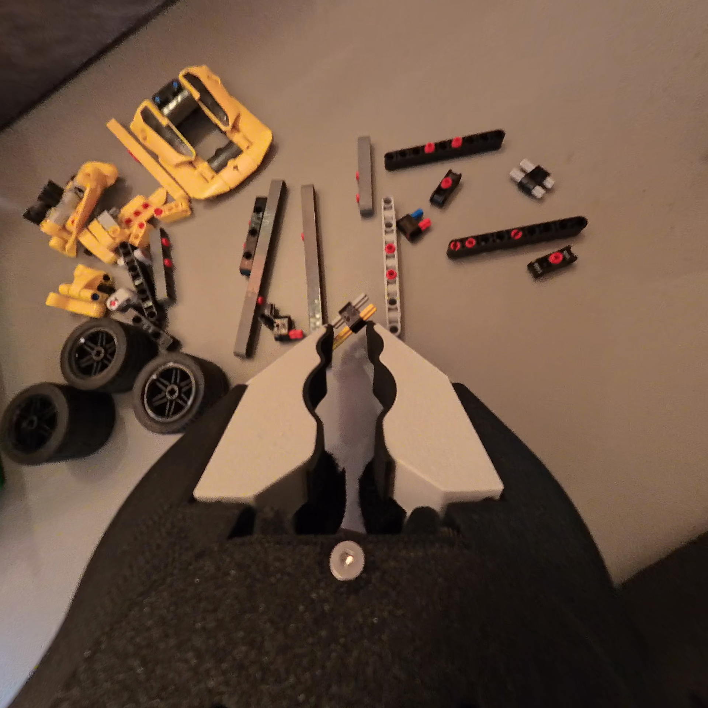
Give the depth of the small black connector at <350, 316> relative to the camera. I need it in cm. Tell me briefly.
14.9 centimeters.
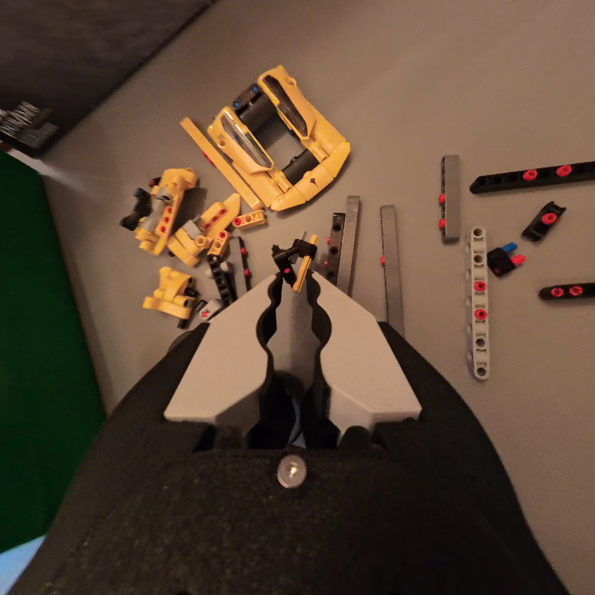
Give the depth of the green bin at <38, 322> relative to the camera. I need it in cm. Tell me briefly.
17.4 centimeters.
